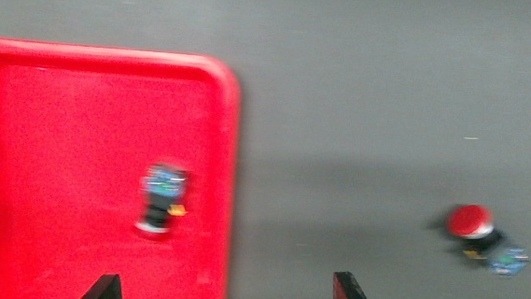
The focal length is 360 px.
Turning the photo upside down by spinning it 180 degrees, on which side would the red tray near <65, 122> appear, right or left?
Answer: right
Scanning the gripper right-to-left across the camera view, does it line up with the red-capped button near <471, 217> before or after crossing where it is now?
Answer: before
